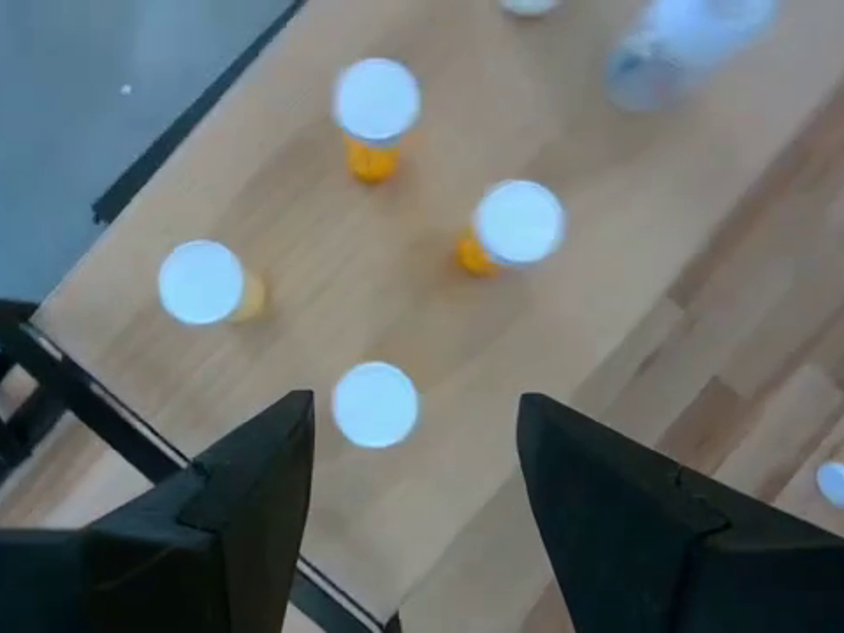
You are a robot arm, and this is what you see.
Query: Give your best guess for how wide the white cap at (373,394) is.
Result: Maybe 2.6 centimeters.
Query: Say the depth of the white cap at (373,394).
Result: Looks like 17.6 centimeters.
